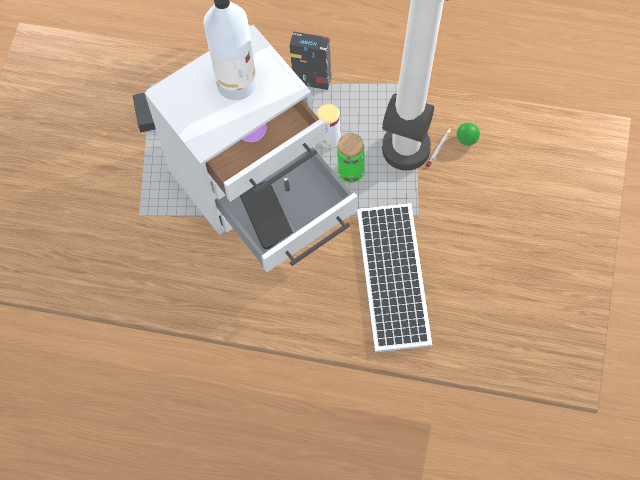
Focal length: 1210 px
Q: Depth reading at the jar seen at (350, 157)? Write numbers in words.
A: Two hundred eighty-two centimetres.
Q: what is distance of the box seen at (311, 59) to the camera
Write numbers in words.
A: Two hundred ninety-three centimetres.
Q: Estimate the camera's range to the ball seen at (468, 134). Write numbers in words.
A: Two hundred ninety-two centimetres.
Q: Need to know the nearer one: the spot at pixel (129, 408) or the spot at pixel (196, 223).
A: The spot at pixel (196, 223).
